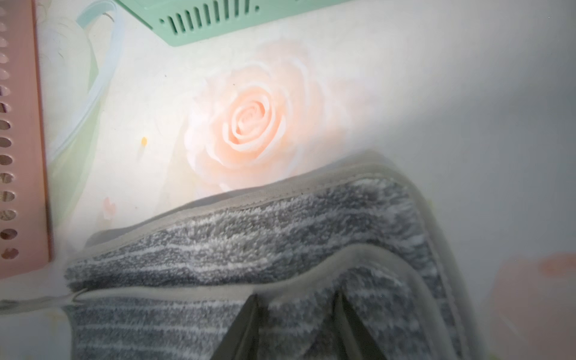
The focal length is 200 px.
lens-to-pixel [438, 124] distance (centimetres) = 8.7
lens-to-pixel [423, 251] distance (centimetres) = 8.4
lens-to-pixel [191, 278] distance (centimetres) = 12.5
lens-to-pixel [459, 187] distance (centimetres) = 8.3
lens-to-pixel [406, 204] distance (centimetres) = 8.6
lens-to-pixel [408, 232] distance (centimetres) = 8.6
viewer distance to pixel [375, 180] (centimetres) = 9.0
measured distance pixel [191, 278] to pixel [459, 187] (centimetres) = 14.7
